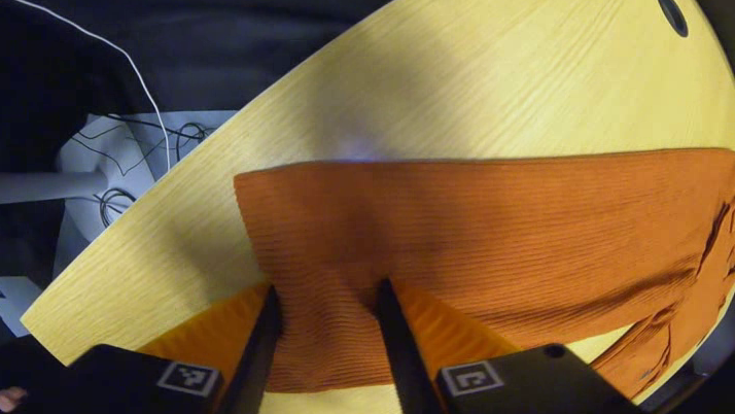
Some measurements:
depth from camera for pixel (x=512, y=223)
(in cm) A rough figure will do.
15 cm
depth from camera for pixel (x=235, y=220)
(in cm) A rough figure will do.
13 cm
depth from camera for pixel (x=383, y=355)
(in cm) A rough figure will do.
15 cm
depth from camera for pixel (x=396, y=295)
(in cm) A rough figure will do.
13 cm
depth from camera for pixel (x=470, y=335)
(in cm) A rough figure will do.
10 cm
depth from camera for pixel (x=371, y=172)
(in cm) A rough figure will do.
14 cm
